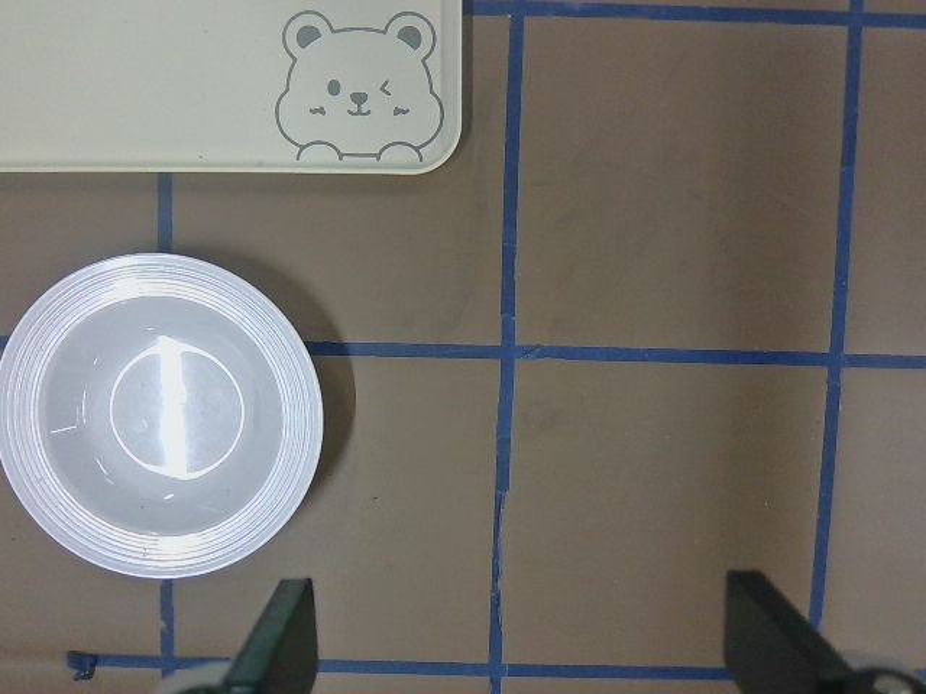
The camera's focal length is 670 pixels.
Where is the round plate located at (162, 396) left-right relative to the gripper fingers, and how far?
Estimate: 231mm to the left.
How much distance separates the camera from the round plate located at (162, 396)?
Looks like 484mm.
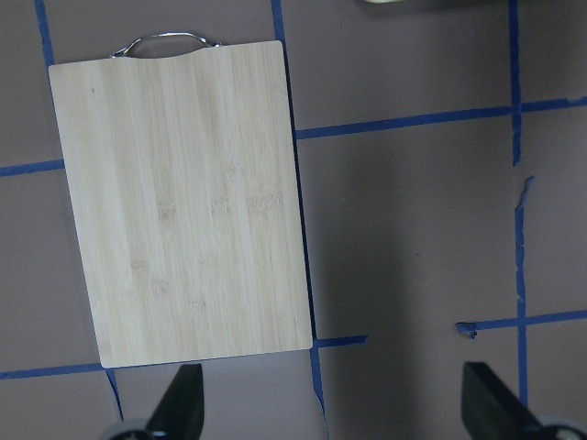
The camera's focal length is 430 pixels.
Where is the board located at (178, 144) left-right relative to the gripper fingers, and how far?
Estimate: 138mm to the left.
How much distance separates the camera from the board located at (178, 144)?
Looks like 447mm.
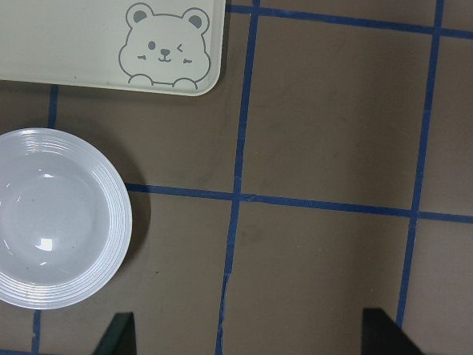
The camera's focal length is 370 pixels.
Where is the tray located at (150, 42) left-right relative to the gripper fingers, and how far?
Estimate: 100mm to the left.
How much distance separates the camera from the round plate located at (46, 208)?
Looks like 483mm.
